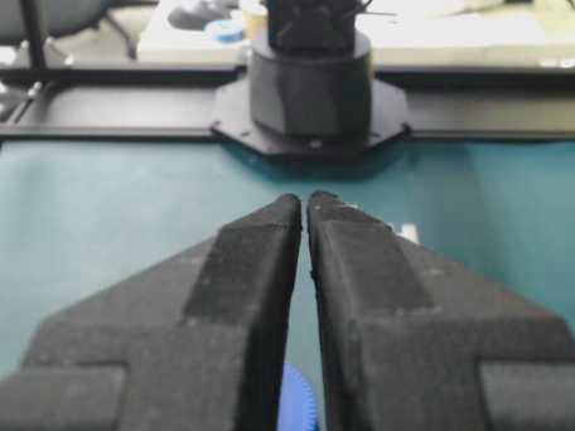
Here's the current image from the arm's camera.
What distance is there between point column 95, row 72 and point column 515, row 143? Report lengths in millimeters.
~421 mm.
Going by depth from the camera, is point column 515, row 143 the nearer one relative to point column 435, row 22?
Yes.
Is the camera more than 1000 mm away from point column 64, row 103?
No.
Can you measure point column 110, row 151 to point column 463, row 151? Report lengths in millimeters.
~303 mm.
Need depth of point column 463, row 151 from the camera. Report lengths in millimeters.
~703 mm.
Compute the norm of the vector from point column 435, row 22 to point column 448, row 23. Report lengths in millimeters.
~16 mm.
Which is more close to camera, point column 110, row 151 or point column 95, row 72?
Point column 110, row 151.
